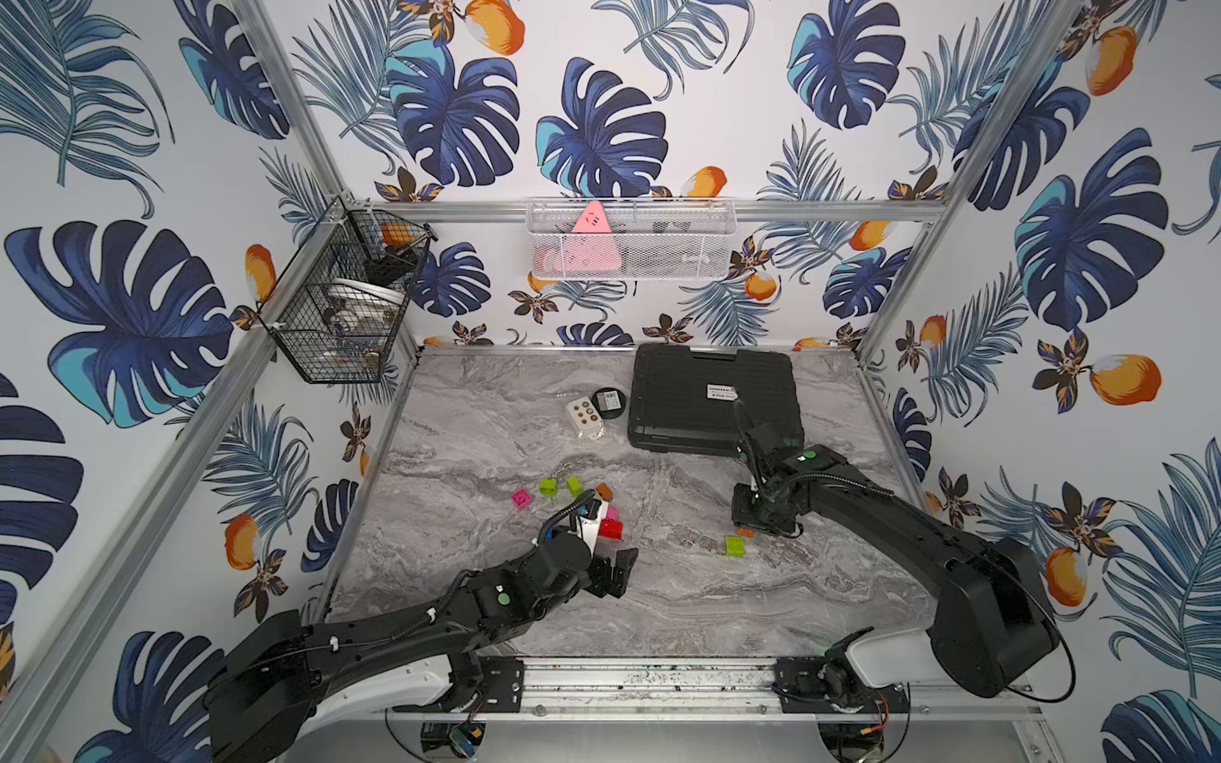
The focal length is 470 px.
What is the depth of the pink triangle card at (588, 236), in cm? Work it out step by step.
Physical size ≈ 12.4 cm
Endpoints: (588, 203), (588, 270)
Size in the image = 270 − 203 = 67 px
Depth = focal length × physical size ÷ size in the image = 470 × 12.4 ÷ 67 = 87.0 cm
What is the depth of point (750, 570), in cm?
88.7
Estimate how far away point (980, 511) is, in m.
0.878
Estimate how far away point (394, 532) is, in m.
0.933
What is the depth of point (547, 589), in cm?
61.7
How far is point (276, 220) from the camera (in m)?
0.793
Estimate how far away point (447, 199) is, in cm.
93.8
